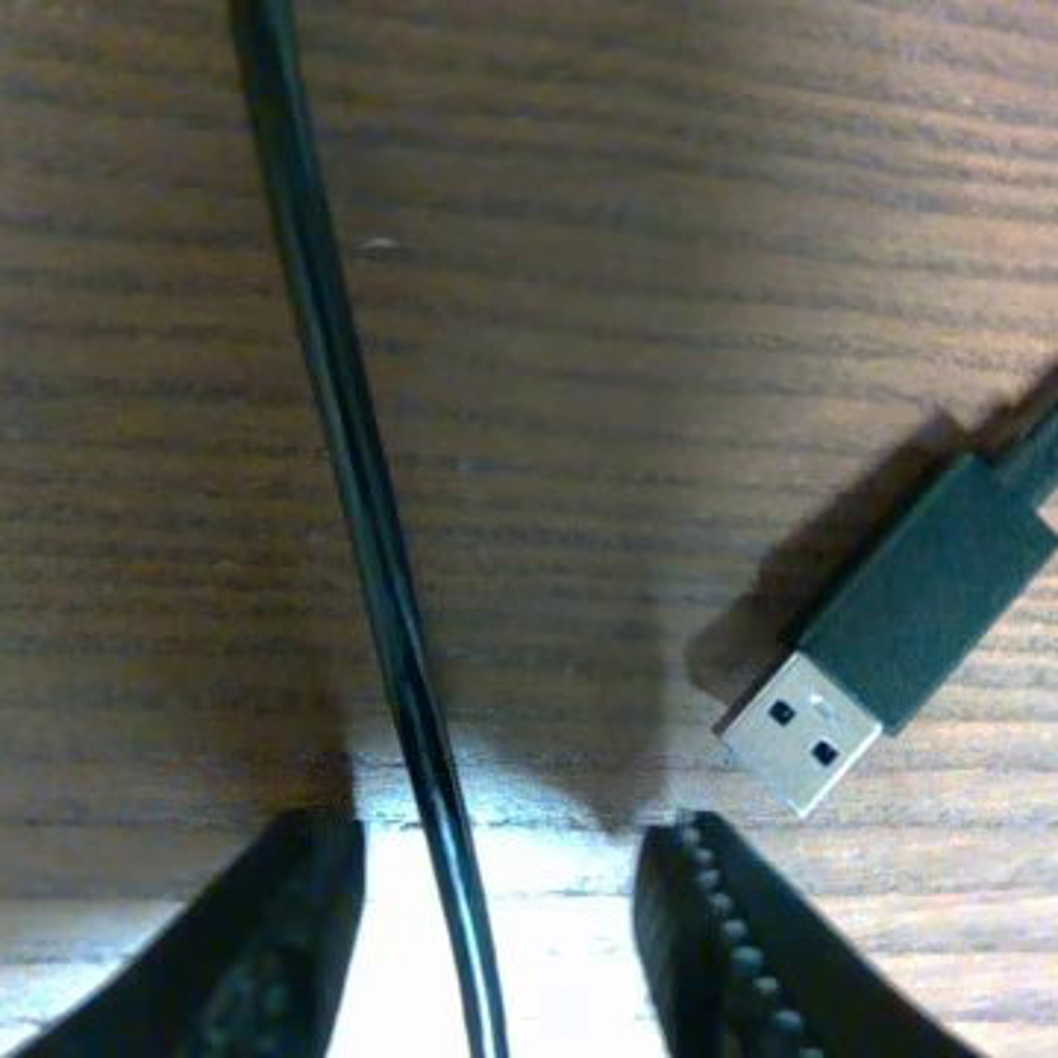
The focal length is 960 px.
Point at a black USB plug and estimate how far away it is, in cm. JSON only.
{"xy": [927, 589], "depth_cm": 9.7}
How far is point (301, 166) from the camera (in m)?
0.083
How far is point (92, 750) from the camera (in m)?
0.092
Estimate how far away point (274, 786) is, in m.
0.096
